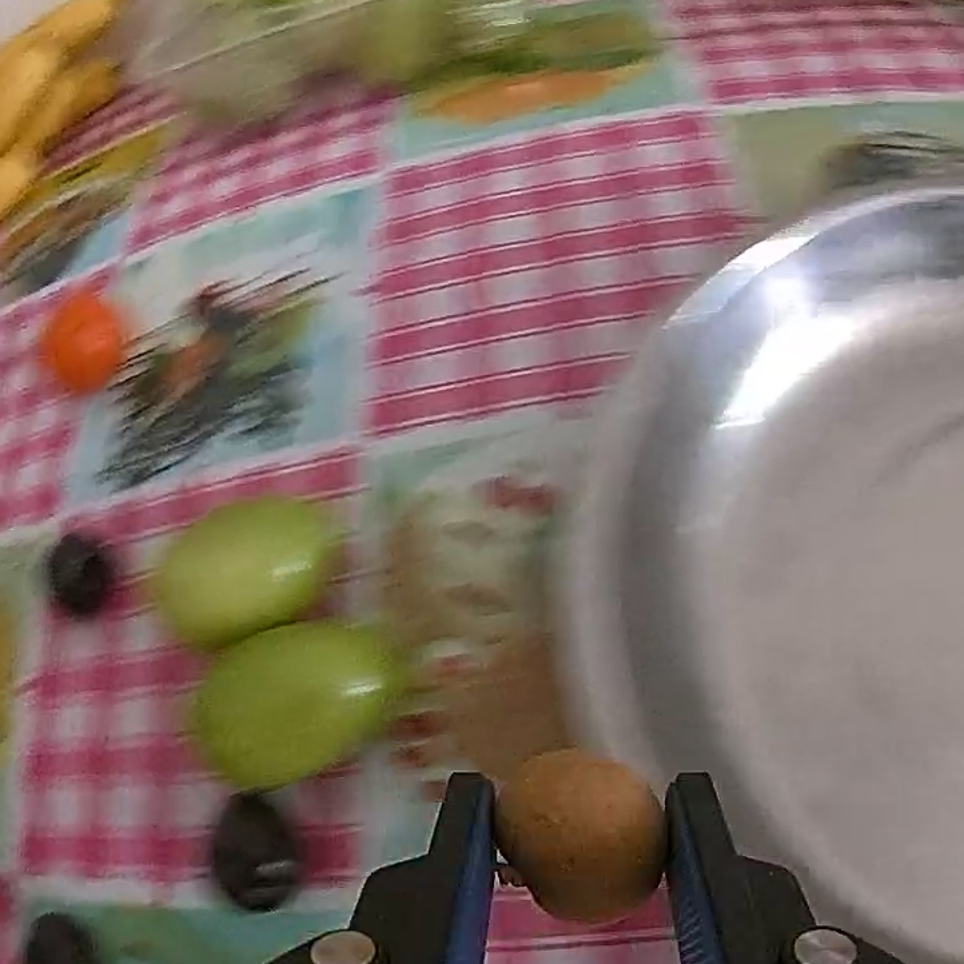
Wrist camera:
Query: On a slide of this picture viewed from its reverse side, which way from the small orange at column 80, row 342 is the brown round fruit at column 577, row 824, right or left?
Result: left
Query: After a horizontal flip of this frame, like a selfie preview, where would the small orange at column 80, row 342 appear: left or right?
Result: right
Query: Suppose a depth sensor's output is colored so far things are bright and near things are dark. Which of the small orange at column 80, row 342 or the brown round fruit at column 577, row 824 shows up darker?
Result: the brown round fruit
